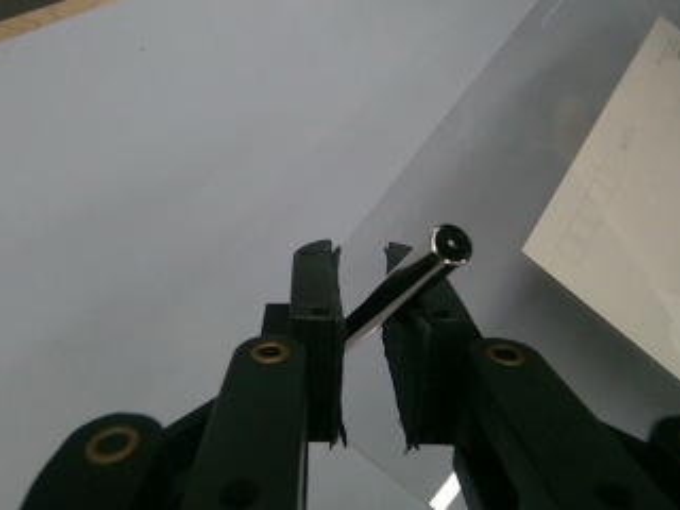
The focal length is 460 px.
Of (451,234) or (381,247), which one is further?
(381,247)

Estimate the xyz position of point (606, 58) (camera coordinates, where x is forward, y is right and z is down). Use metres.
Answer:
(0.333, 0.187, -0.138)

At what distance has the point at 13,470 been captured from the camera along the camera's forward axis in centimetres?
16.2

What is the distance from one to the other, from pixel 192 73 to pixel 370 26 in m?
0.13

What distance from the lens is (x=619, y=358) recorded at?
0.21 meters

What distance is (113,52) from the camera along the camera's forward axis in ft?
0.94

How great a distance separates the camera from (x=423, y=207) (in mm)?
247

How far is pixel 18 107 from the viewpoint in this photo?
0.26 metres

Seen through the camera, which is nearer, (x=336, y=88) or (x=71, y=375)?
(x=71, y=375)

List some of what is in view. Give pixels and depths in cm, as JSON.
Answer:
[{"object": "shiny silver metal pin", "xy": [409, 281], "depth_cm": 8.2}]

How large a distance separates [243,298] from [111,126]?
13.5 centimetres

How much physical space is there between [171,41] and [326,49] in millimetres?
103

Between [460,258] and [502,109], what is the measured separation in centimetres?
24.8

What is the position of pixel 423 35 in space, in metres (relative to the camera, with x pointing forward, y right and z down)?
(0.327, 0.058, -0.155)

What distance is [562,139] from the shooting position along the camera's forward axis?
0.937 feet

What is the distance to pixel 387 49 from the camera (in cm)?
31.4

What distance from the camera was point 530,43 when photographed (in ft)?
1.09

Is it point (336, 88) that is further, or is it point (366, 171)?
point (336, 88)
